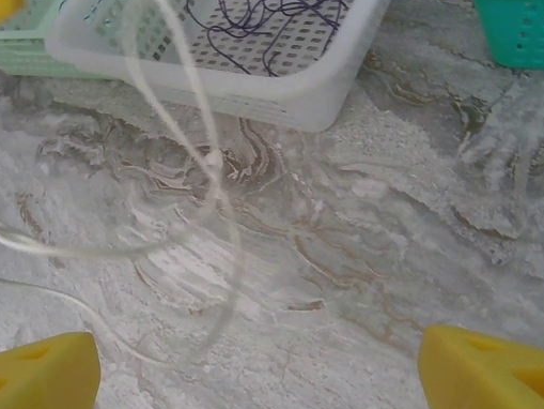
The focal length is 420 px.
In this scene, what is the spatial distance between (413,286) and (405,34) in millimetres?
206

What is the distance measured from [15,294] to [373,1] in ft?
1.216

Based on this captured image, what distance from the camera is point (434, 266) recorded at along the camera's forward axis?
260 mm

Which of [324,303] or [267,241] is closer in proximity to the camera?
[324,303]

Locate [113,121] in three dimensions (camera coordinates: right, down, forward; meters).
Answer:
(-0.162, -0.085, 0.417)

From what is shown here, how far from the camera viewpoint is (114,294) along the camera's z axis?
1.078 ft

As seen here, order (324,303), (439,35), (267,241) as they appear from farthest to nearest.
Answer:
(439,35) > (267,241) > (324,303)

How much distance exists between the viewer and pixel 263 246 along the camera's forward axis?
0.304 metres

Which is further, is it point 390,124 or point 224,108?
point 224,108

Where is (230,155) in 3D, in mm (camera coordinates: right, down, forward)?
(-35, -41, 348)

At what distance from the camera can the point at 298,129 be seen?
0.323 meters

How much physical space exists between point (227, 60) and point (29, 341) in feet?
0.981

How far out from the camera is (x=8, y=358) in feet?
0.251

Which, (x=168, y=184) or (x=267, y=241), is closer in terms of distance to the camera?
(x=267, y=241)

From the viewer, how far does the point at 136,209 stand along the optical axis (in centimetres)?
35.8

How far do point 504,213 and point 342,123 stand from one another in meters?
0.129

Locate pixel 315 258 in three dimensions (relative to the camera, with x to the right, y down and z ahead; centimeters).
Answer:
(2.9, 3.7, 28.7)

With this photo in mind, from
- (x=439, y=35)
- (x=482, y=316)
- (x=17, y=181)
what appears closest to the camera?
(x=482, y=316)

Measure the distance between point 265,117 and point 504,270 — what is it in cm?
18.8

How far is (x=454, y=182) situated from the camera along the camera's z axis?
0.909ft

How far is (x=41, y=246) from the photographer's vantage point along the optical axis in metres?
0.372

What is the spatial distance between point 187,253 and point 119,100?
0.204m

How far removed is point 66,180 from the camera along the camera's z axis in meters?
0.404
